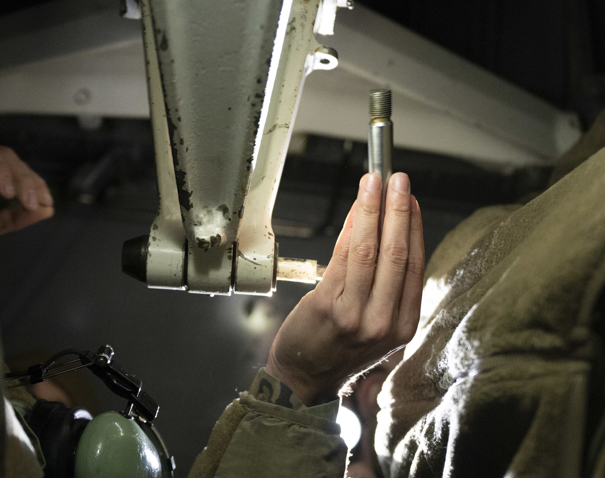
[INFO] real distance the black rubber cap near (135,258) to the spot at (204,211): 9.7 cm
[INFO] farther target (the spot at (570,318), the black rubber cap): the black rubber cap
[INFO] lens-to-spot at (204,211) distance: 52.7 cm
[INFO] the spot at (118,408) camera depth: 62.2 cm
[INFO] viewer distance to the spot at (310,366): 64.9 cm
